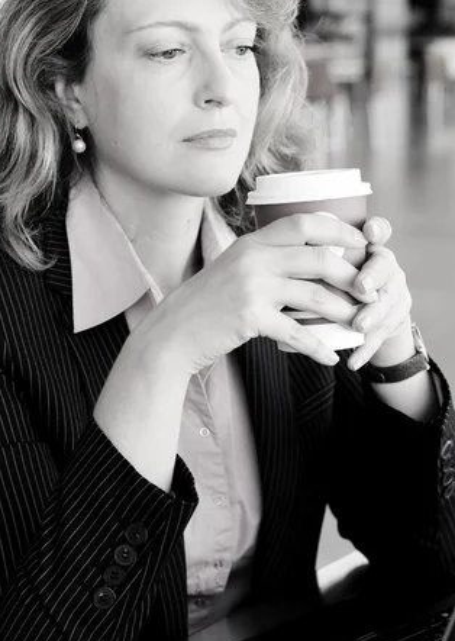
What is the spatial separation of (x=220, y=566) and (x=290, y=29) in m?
0.70

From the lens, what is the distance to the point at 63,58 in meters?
1.42

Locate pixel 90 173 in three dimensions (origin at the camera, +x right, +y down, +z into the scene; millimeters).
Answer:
(-166, -178, 1487)

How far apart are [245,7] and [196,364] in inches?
18.5

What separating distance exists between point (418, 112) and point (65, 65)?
15.1 metres

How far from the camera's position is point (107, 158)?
1419mm

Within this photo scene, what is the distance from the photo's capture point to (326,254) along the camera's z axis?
1000 mm

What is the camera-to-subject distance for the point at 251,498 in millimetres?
1431

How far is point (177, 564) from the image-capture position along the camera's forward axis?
1298 millimetres

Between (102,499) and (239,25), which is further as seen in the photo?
(239,25)

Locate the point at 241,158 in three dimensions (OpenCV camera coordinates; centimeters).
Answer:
(1, -17, 129)

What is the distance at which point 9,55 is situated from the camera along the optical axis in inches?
56.6

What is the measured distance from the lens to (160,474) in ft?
3.68

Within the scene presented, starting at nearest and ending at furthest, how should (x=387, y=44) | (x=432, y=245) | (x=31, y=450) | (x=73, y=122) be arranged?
(x=31, y=450) < (x=73, y=122) < (x=432, y=245) < (x=387, y=44)

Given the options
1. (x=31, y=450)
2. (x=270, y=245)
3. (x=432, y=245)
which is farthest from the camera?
(x=432, y=245)

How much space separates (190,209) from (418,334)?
0.30 m

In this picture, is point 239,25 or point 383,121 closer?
point 239,25

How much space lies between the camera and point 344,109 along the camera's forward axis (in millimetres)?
15666

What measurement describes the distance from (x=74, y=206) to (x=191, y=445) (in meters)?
0.31

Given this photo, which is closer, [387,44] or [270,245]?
[270,245]

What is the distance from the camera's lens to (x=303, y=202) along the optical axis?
100 centimetres

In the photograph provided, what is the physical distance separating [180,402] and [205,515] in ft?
1.00

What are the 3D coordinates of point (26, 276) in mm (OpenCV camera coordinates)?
(-220, -49, 1351)
